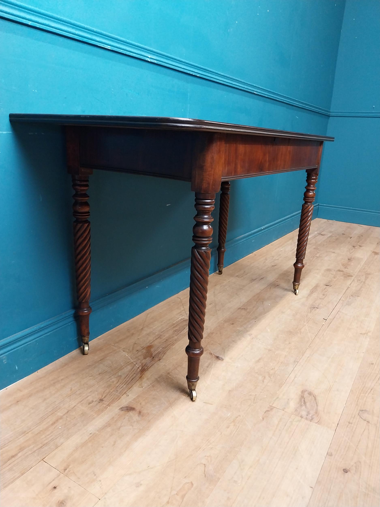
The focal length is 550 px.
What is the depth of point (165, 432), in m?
2.116
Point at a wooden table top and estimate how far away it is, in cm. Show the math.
Pixel: (161, 123)
Edges: (9, 115), (333, 138)
Size in the image = √((333 − 9)² + (138 − 115)²) = 325 px
Real size ≈ 115.0 cm
Depth = focal length × real size / size in the image = 550 × 115.0 / 325 = 194.6 cm
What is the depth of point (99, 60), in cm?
242.6
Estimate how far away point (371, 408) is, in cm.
230.8
